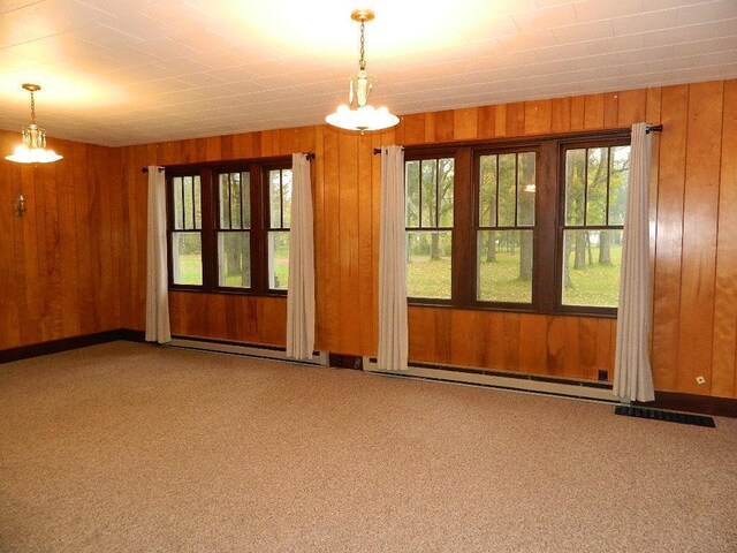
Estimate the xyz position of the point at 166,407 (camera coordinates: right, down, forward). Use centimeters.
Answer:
(-177, 115, 439)

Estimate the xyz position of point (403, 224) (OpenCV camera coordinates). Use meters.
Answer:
(0.37, -0.55, 5.21)

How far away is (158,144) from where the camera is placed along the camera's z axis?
22.3ft

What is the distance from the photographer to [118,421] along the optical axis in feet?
13.3

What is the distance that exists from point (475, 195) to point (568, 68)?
1563 mm

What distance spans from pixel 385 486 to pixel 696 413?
116 inches

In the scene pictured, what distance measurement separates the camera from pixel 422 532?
99.0 inches

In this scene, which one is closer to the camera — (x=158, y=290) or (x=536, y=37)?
(x=536, y=37)

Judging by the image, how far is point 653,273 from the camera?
14.2 ft

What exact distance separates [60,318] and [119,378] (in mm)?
1882

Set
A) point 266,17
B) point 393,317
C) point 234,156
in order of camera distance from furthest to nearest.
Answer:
point 234,156
point 393,317
point 266,17

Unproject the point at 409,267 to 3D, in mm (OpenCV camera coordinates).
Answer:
(457, -97, 5598)

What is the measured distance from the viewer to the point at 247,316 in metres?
6.33

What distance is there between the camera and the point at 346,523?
8.54 ft

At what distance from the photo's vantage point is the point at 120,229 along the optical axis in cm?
719

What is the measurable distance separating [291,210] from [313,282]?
0.87m

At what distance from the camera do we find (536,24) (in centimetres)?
300

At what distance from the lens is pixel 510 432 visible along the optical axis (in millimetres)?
3807

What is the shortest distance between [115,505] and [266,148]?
4315 millimetres

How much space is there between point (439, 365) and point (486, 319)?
0.71 meters

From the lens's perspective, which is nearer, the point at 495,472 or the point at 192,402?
the point at 495,472

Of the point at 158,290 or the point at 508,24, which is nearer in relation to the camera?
the point at 508,24

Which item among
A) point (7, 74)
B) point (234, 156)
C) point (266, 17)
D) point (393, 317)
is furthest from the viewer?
point (234, 156)
